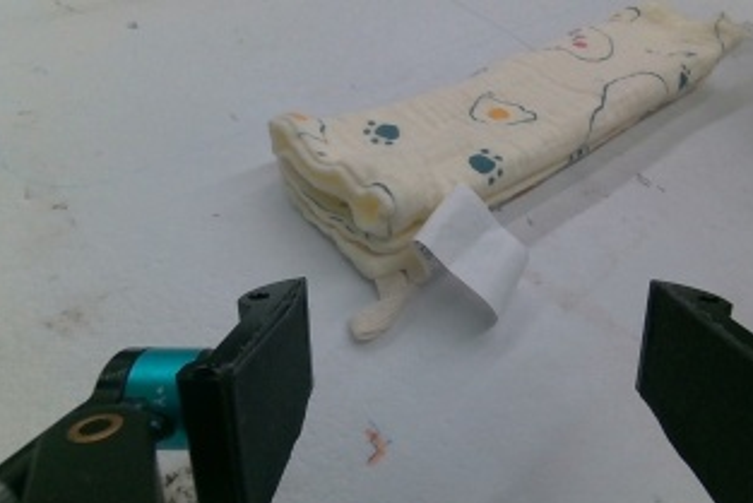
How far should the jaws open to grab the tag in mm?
40 mm.
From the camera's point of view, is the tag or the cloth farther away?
The cloth.
